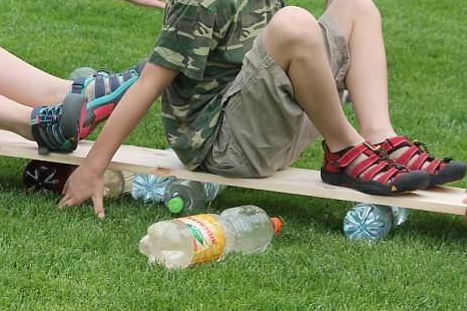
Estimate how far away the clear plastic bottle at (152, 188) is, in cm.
791.0
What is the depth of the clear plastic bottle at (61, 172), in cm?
794.1
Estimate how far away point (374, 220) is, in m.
7.40
